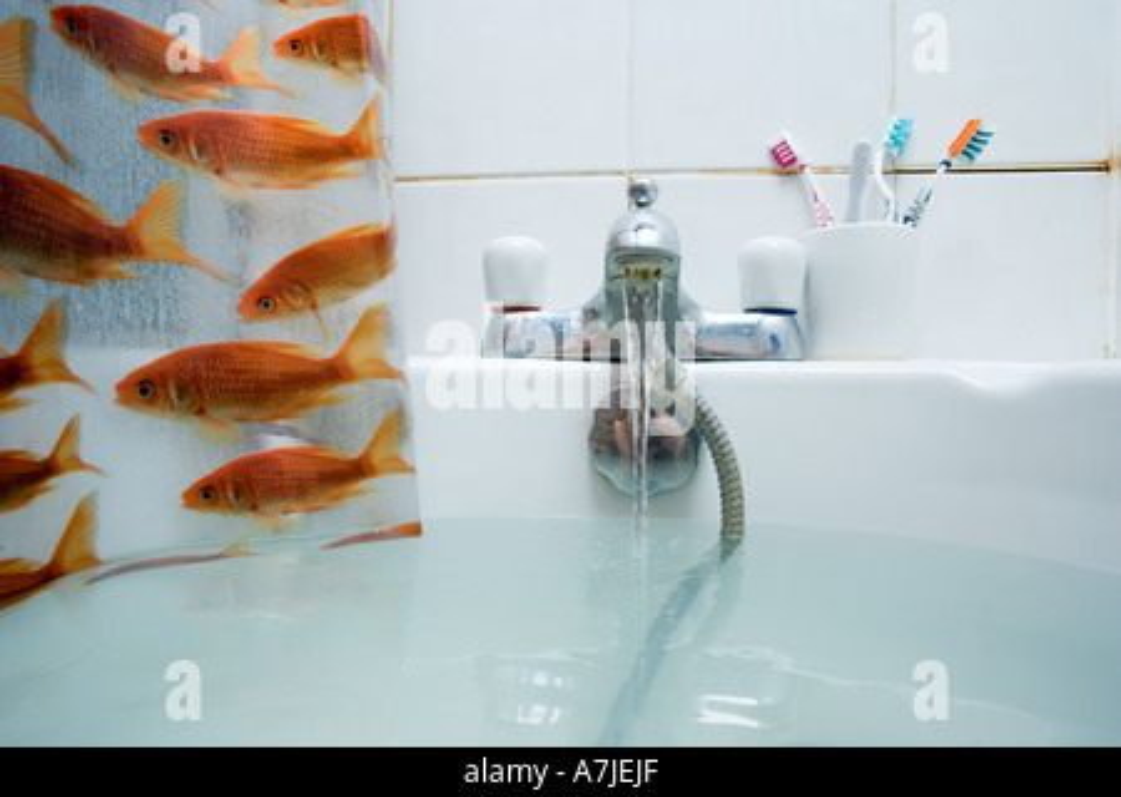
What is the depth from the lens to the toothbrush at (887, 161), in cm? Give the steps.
Opposite edges: (900, 115), (886, 222)
Real span across the line of sight: about 12.6 cm
Span in the image = sqrt((900 - 886)^2 + (222 - 115)^2) = 108 px
Focal length: about 570 px
Depth = focal length * real span / span in the image = 570 * 12.6 / 108 = 66.5 cm
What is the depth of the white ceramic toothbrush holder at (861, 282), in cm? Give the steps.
Opposite edges: (864, 221), (864, 360)
Real span across the line of sight: about 14.3 cm
Span in the image = 360 - 221 = 139 px
Depth = focal length * real span / span in the image = 570 * 14.3 / 139 = 58.6 cm
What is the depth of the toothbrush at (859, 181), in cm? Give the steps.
Opposite edges: (864, 140), (854, 222)
Real span across the line of sight: about 8.6 cm
Span in the image = sqrt((864 - 854)^2 + (222 - 140)^2) = 83 px
Depth = focal length * real span / span in the image = 570 * 8.6 / 83 = 59.1 cm
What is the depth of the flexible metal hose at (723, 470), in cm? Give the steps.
Opposite edges: (704, 398), (738, 544)
Real span across the line of sight: about 11.2 cm
Span in the image = sqrt((738 - 704)^2 + (544 - 398)^2) = 150 px
Depth = focal length * real span / span in the image = 570 * 11.2 / 150 = 42.6 cm
